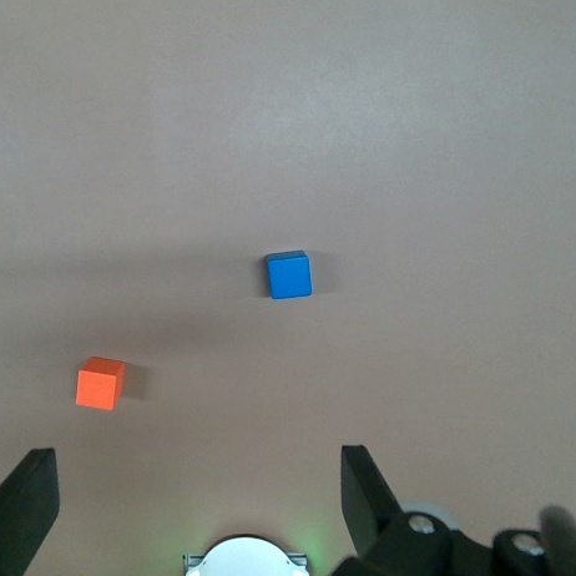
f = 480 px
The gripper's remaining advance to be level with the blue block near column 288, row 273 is 42.5 centimetres.
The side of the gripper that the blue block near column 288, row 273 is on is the right.
